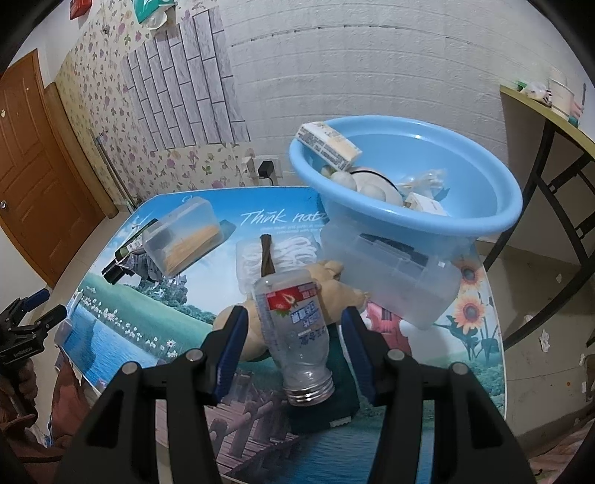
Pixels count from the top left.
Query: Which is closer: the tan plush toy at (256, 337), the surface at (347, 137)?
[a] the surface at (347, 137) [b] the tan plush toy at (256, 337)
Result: b
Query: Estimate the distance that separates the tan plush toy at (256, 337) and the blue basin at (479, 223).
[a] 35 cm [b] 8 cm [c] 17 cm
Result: c
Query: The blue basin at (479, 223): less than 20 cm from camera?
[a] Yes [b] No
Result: a
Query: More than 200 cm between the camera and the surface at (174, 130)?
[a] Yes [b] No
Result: b
